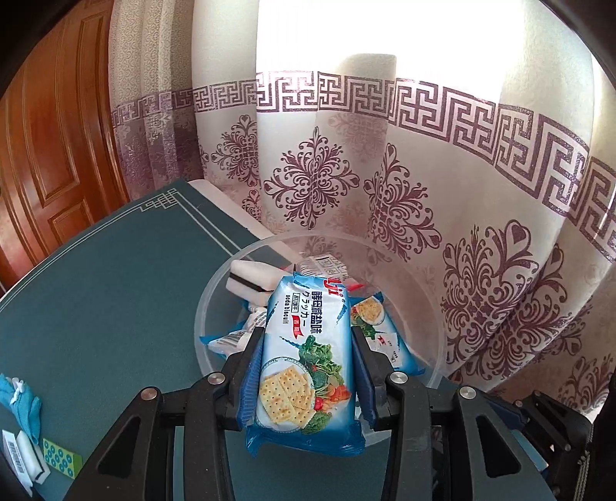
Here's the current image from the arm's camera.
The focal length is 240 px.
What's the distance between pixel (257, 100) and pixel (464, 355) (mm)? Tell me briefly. Pixel (257, 100) and pixel (464, 355) sit about 331 millimetres from each other.
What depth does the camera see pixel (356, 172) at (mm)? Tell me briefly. The camera is separated from pixel (356, 172) by 295 millimetres.
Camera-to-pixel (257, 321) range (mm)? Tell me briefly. In this image, the depth of pixel (257, 321) is roughly 173 millimetres.
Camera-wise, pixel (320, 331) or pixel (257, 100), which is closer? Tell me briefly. Of pixel (320, 331) and pixel (257, 100), the camera is closer to pixel (320, 331).
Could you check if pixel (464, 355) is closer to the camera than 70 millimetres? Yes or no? No
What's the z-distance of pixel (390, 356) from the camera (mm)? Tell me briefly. Pixel (390, 356) lies at roughly 180 millimetres from the camera.
